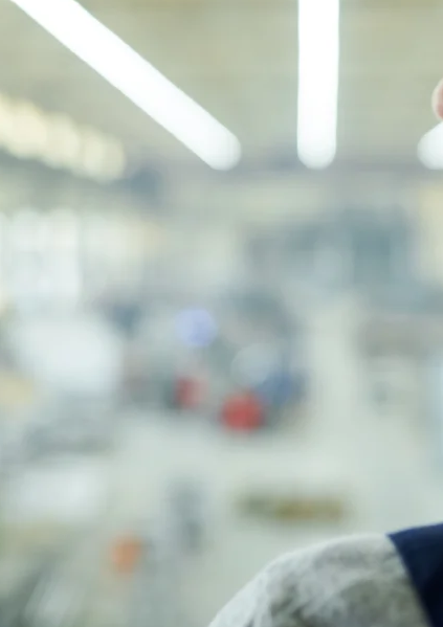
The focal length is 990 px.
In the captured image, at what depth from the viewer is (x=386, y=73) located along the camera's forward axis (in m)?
13.4

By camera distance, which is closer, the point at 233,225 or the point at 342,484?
the point at 342,484

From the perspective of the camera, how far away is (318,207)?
26.0m

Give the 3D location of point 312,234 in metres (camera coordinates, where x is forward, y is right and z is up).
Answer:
(26.33, 2.45, 2.11)

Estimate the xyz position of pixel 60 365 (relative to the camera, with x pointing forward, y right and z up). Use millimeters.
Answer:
(12215, -1958, -628)

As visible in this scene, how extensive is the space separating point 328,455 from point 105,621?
160 inches

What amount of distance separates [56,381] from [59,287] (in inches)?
285

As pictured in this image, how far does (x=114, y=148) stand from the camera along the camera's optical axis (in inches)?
894

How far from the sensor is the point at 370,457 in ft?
32.0

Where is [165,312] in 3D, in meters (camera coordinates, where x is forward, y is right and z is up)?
(16.20, -0.90, 0.02)

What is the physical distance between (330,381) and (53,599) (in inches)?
319

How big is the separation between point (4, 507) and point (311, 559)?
700 centimetres

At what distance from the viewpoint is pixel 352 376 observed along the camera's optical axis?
1474 cm

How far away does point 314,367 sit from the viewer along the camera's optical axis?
15631 mm

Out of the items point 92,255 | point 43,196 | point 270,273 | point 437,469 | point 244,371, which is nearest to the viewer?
point 437,469

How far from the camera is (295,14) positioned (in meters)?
9.83

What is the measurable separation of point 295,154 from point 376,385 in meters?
10.6

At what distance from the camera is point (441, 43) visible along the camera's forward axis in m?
11.5

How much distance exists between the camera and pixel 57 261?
62.7 ft

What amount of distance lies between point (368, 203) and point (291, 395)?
12184 mm

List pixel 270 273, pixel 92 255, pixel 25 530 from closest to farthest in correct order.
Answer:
pixel 25 530
pixel 92 255
pixel 270 273

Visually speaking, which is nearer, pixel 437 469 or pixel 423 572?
pixel 423 572

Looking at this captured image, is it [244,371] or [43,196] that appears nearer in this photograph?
[244,371]
